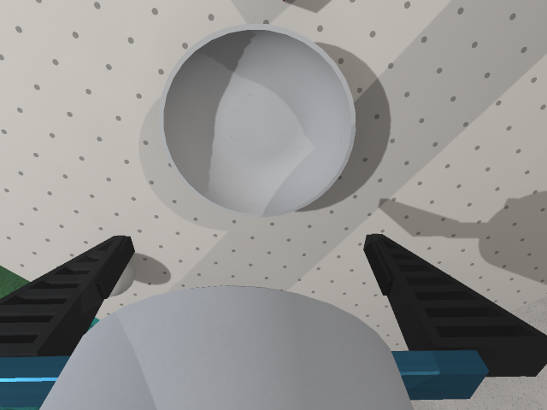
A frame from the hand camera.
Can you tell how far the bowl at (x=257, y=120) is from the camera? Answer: Estimated at 22.6 cm.
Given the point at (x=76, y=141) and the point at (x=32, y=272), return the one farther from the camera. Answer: The point at (x=32, y=272).
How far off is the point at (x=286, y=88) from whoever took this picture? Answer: The camera is 21.4 cm from the point at (x=286, y=88).
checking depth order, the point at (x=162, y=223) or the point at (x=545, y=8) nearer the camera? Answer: The point at (x=545, y=8).
